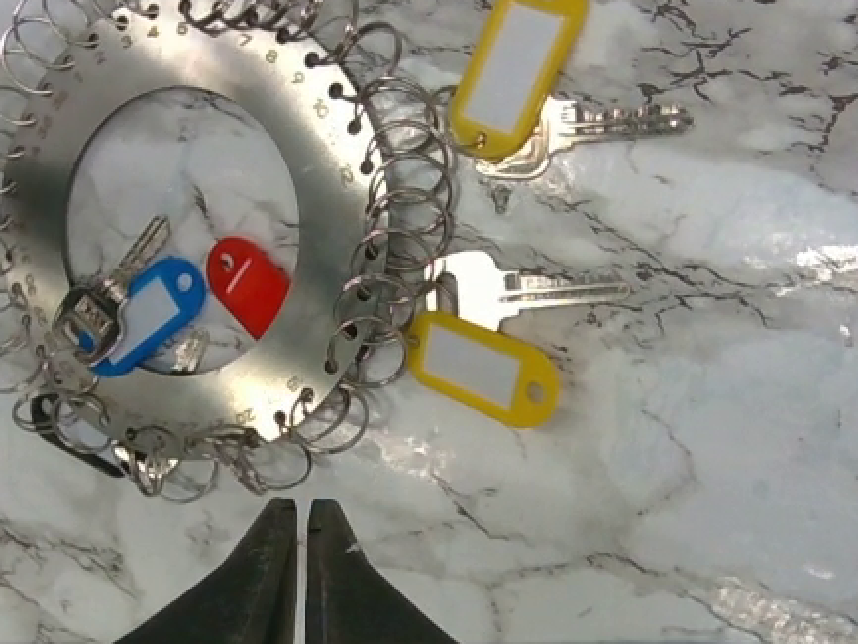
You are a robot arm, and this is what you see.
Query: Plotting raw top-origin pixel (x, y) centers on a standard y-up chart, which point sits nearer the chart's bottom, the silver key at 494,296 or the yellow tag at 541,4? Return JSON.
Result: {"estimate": "the yellow tag"}
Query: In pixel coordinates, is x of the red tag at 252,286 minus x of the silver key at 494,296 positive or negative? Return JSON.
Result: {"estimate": "negative"}
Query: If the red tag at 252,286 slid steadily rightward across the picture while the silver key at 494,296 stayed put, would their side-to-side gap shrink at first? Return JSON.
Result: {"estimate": "yes"}
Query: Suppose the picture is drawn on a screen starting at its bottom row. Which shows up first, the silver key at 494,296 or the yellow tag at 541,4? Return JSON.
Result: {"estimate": "the silver key"}
